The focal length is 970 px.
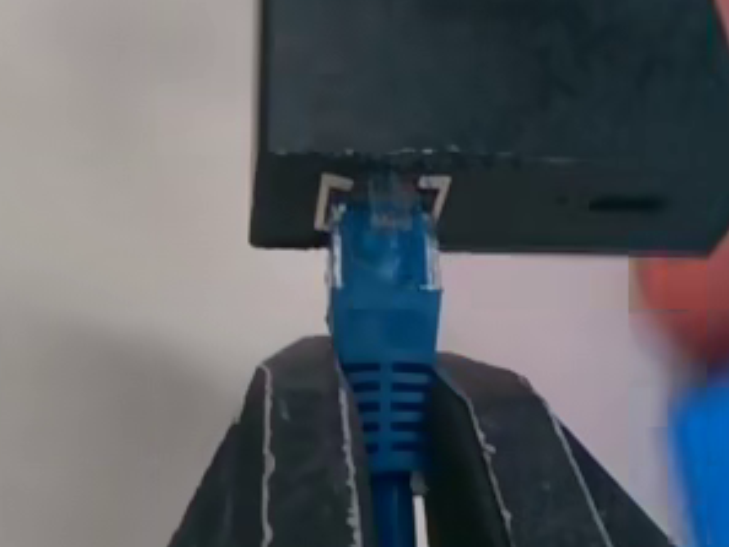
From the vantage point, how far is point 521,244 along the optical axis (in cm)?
11.8

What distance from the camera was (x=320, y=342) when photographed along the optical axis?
9.8cm

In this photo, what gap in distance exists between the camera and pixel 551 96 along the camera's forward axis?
0.106 metres

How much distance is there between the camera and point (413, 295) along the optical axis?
9.8 centimetres

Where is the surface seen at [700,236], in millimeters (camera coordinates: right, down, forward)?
(40, -4, 118)

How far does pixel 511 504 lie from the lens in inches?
2.72

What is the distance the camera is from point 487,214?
0.365ft

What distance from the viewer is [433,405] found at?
0.300ft

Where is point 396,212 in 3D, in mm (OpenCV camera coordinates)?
(3, -7, 104)

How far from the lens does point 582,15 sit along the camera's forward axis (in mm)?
111

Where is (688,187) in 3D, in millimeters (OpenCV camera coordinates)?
(35, -9, 108)

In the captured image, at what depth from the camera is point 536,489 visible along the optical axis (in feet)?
0.232
